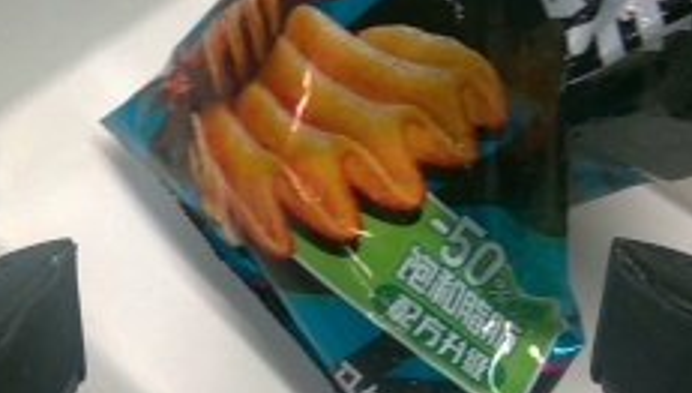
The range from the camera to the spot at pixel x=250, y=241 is 0.17 meters.
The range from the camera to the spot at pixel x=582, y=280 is 0.22 meters.
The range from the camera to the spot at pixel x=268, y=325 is 0.20 meters.
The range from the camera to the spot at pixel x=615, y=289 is 0.09 meters.
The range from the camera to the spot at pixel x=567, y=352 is 0.16 meters.
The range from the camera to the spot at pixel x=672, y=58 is 0.13 meters.
